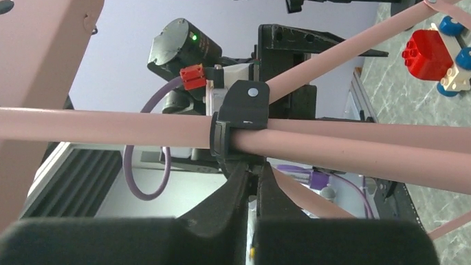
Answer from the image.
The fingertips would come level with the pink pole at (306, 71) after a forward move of 51 mm.
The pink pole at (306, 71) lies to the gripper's right.
